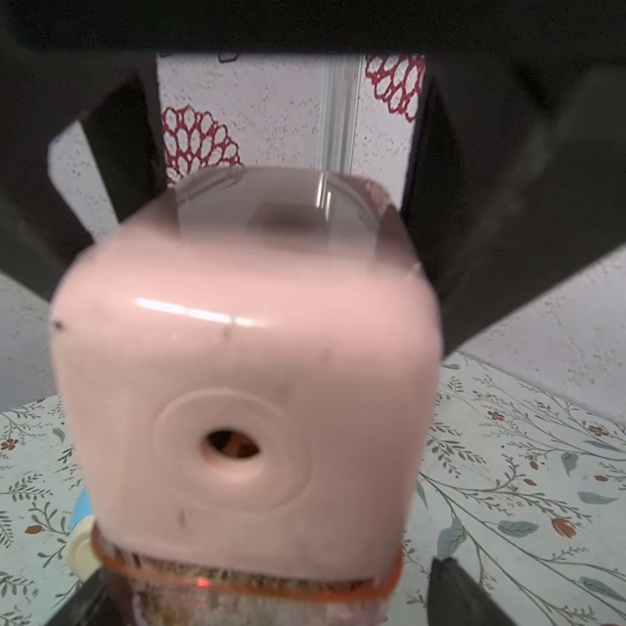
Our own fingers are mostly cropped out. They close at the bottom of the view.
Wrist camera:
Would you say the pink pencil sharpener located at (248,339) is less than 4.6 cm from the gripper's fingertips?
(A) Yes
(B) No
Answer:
(B)
